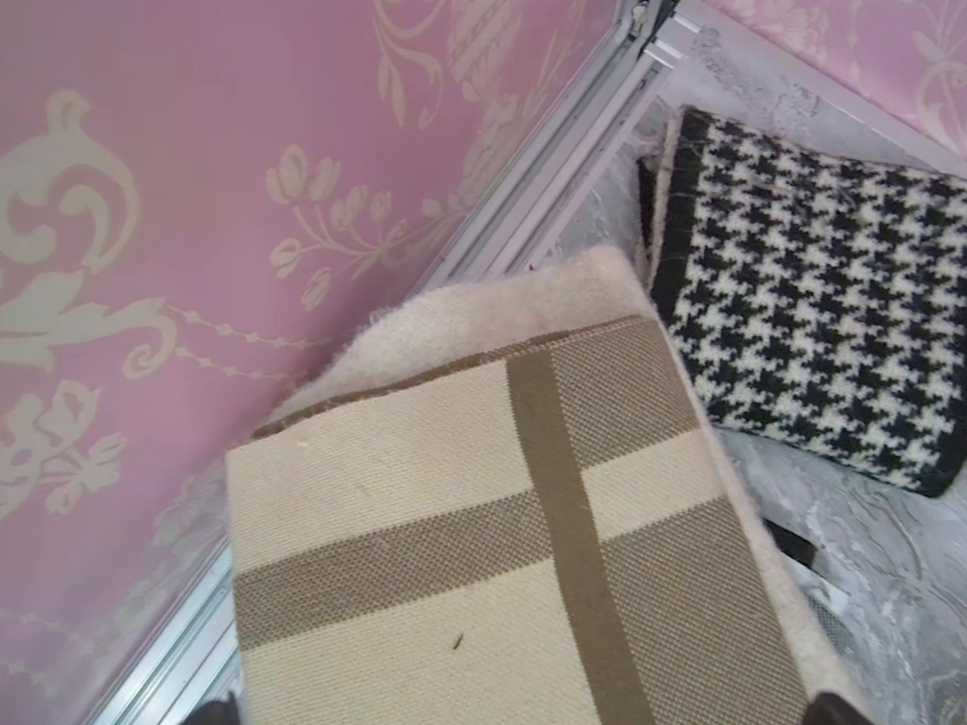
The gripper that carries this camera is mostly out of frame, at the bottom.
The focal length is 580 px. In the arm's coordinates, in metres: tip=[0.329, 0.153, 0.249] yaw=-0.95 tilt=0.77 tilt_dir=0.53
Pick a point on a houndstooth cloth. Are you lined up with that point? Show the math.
Houndstooth cloth: at (824, 265)
Going straight down, the gripper lands at: (488, 638)
Error right in the image ≈ 0.195 m
Error up in the image ≈ 0.188 m
Image right, in the arm's axes = (cos(yaw), sin(yaw)) = (cos(-0.95), sin(-0.95)) = (0.582, -0.813)
Image up, in the arm's axes = (-sin(yaw), cos(yaw)) = (0.813, 0.582)
Move = error right × image right + error up × image up = 0.195 × (0.582, -0.813) + 0.188 × (0.813, 0.582) = (0.266, -0.049) m
Target = tip + move = (0.329, 0.153) + (0.266, -0.049) = (0.595, 0.104) m
Length of the move = √(0.266² + (-0.049)²) = 0.270 m
Lined up (within 0.02 m)? 0.270 ≥ 0.02, so no
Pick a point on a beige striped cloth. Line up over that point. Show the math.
Beige striped cloth: at (525, 693)
Going straight down, the gripper lands at: (488, 638)
Error right in the image ≈ 0.016 m
Error up in the image ≈ -0.021 m
Image right, in the arm's axes = (cos(yaw), sin(yaw)) = (cos(-0.95), sin(-0.95)) = (0.582, -0.813)
Image up, in the arm's axes = (-sin(yaw), cos(yaw)) = (0.813, 0.582)
Move = error right × image right + error up × image up = 0.016 × (0.582, -0.813) + (-0.021) × (0.813, 0.582) = (-0.008, -0.025) m
Target = tip + move = (0.329, 0.153) + (-0.008, -0.025) = (0.321, 0.128) m
Length of the move = √((-0.008)² + (-0.025)²) = 0.026 m
Lined up already (within 0.02 m)? 0.026 ≥ 0.02, so no
